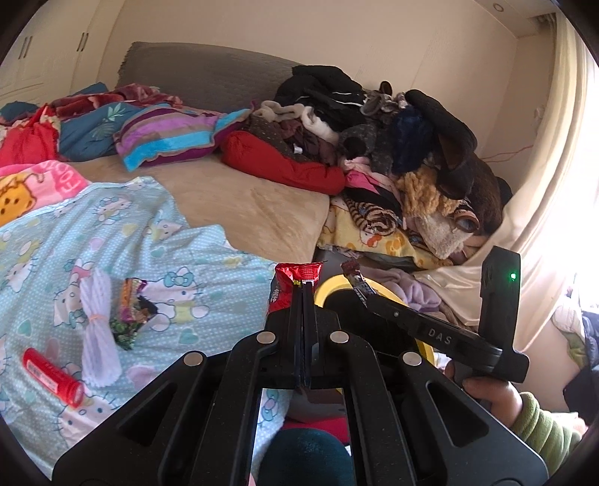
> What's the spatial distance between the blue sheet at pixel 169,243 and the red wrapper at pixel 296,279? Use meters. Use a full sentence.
The distance from the blue sheet at pixel 169,243 to the red wrapper at pixel 296,279 is 0.321 m.
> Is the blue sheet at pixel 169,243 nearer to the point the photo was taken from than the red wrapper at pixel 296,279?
nope
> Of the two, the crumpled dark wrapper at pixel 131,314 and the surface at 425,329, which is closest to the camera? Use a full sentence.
Looking at the crumpled dark wrapper at pixel 131,314 and the surface at 425,329, what sits nearer the lens is the surface at 425,329.
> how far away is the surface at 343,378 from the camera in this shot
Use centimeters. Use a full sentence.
The z-distance from the camera to the surface at 343,378 is 6.6 cm.
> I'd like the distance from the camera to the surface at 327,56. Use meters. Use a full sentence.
The z-distance from the camera to the surface at 327,56 is 1.273 m.
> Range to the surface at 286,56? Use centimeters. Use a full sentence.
The surface at 286,56 appears at a camera distance of 129.8 cm.
